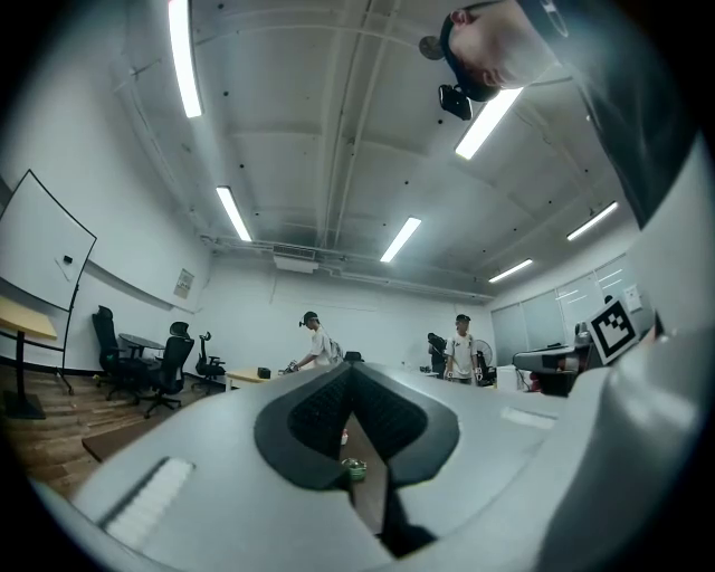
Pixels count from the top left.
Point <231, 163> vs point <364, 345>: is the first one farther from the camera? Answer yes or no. No.
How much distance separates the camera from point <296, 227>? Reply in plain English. Point <296, 227> sits about 3.43 m away.
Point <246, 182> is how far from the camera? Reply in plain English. Approximately 2.30 m.
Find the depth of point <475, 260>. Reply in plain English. Around 4.44 m.
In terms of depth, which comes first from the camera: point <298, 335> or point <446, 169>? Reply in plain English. Point <446, 169> is the nearer one.
